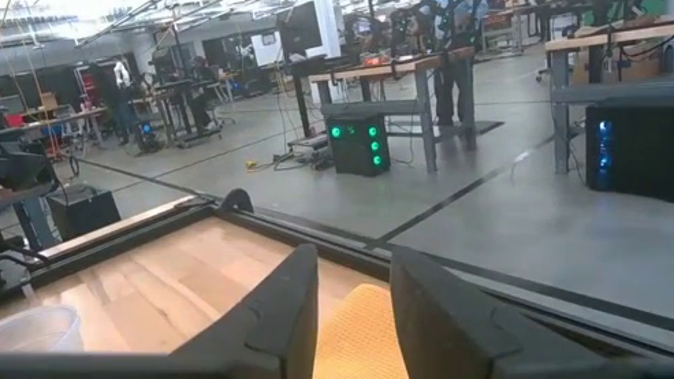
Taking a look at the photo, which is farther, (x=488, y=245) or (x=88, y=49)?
(x=88, y=49)

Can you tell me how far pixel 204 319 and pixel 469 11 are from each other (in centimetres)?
409.4

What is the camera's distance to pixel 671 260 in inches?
76.76

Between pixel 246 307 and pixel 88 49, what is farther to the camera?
pixel 88 49

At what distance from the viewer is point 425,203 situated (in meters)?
3.035

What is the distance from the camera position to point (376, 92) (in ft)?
13.312

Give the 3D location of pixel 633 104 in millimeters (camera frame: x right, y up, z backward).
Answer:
(1641, 468, -2527)

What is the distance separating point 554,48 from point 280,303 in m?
2.983

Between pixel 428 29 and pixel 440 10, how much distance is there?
22.4 centimetres

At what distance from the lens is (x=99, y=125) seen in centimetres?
509.1

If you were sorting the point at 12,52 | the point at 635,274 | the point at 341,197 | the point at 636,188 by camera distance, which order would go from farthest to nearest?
the point at 12,52 > the point at 341,197 > the point at 636,188 > the point at 635,274

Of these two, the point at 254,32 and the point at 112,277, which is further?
the point at 254,32

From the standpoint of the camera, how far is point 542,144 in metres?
3.803

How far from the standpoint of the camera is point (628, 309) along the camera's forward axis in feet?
5.575

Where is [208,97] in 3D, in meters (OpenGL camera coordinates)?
(-1.582, 1.118, -5.342)

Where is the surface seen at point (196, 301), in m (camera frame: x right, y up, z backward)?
(-0.171, -0.135, -0.518)

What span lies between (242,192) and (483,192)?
2.532 meters

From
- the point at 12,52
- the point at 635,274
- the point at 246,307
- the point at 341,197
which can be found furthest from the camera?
the point at 12,52

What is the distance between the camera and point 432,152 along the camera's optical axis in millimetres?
3657

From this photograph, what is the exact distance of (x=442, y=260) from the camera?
2.289 meters

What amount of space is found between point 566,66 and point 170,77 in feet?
13.928

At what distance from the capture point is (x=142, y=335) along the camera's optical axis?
1.515 ft

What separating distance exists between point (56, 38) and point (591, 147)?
5284 mm
